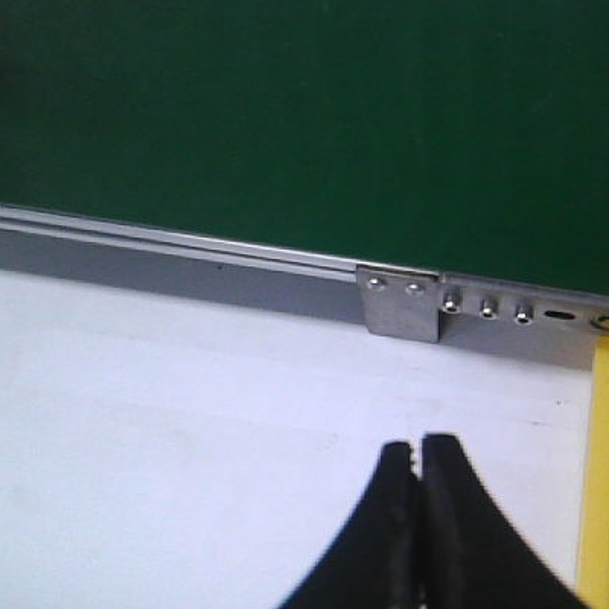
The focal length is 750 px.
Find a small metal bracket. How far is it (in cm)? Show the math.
Pixel: (399, 299)
Edge pixels: (363, 300), (437, 308)
Size in the image = sqrt((437 - 363)**2 + (308 - 300)**2) = 74 px
Physical size ~ 3.2 cm
Distance from the camera = focal length * physical size / size in the image = 750 * 3.2 / 74 = 32.4 cm
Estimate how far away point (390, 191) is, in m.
0.301
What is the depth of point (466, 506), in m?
0.090
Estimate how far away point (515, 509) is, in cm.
31.8
